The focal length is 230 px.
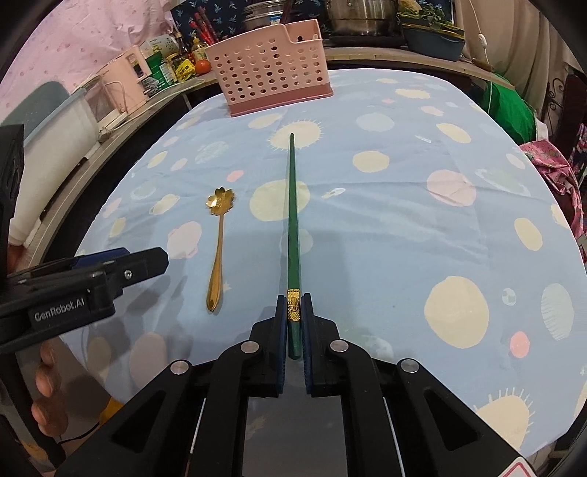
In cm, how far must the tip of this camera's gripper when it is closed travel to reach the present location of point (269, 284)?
2.9

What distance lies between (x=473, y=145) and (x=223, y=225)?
0.953ft

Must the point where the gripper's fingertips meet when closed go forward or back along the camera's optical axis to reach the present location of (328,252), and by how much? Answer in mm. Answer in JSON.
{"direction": "forward", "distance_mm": 24}

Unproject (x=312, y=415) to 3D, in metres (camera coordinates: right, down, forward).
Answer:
(0.009, 0.091, 0.097)

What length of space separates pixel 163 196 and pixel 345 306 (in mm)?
250

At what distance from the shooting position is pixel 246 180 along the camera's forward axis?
22.1 cm

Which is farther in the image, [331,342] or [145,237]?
[145,237]

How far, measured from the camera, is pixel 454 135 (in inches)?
7.88

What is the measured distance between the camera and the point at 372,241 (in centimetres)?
15.0

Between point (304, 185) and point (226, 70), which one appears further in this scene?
point (226, 70)

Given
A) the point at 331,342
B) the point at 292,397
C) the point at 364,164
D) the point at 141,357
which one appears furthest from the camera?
the point at 364,164

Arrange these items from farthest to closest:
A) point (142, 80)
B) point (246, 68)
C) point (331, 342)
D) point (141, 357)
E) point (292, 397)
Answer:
point (142, 80) > point (246, 68) > point (141, 357) > point (292, 397) > point (331, 342)

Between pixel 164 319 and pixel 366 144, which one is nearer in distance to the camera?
pixel 164 319

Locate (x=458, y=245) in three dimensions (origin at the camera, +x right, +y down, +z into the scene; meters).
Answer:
(0.115, -0.001, 0.130)

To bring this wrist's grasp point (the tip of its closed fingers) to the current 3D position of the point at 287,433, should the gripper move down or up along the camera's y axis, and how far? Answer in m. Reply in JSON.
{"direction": "down", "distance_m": 0.065}

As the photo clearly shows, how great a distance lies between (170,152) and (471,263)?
17.18 inches

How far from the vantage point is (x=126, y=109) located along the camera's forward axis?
515 millimetres

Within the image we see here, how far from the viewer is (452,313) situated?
0.357 ft

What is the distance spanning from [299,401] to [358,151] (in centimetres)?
21.7

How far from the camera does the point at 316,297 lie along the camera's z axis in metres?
0.14

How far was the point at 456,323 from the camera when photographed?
105mm

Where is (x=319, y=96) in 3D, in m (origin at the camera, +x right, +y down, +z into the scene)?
(0.041, -0.248, 0.316)

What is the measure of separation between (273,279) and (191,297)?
0.07m

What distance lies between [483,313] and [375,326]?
0.244 ft

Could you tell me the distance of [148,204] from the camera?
0.821 feet

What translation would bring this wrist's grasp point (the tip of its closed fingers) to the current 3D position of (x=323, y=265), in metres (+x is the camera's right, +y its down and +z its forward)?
(0.017, -0.024, 0.019)

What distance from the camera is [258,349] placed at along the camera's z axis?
0.07 metres
